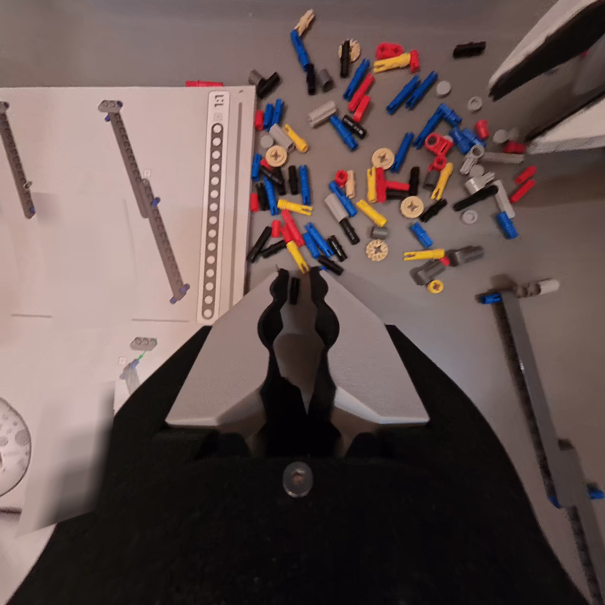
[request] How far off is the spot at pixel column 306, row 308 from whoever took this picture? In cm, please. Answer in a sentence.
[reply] The z-distance from the camera to the spot at pixel column 306, row 308 is 15.3cm.
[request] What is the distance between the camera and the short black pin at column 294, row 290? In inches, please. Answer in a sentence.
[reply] Relative to the camera, the short black pin at column 294, row 290 sits at a depth of 6.0in.
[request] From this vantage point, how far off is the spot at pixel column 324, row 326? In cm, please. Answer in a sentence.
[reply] The spot at pixel column 324, row 326 has a depth from the camera of 11.3cm.
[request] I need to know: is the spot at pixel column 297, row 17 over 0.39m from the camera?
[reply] no
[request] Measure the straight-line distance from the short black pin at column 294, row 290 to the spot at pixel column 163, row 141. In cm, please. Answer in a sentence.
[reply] The distance from the short black pin at column 294, row 290 to the spot at pixel column 163, row 141 is 12.5cm.
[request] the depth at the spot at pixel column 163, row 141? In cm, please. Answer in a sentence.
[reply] The spot at pixel column 163, row 141 lies at roughly 15.9cm from the camera.
